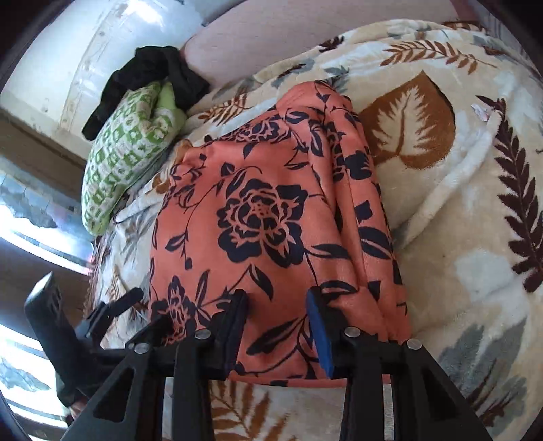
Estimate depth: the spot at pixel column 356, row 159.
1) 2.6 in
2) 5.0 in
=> 2
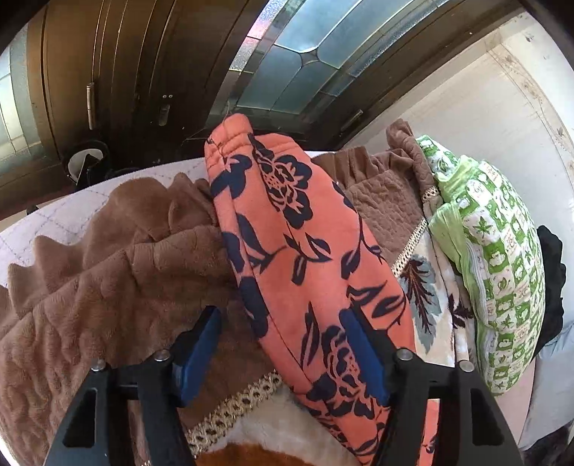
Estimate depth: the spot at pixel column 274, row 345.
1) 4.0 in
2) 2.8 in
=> 1
